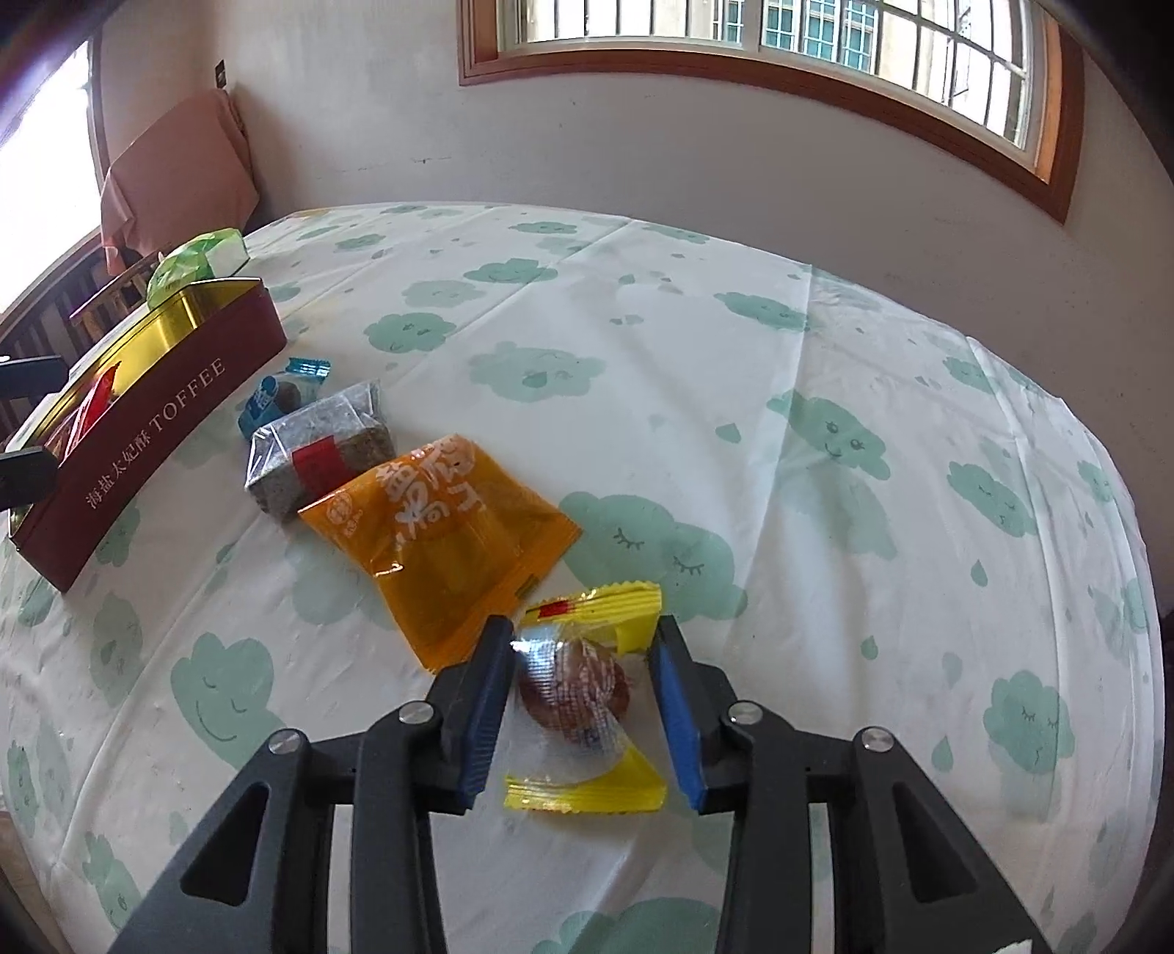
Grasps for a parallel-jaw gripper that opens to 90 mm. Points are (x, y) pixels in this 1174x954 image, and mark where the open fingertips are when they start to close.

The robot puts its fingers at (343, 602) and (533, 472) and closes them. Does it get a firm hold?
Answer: Yes

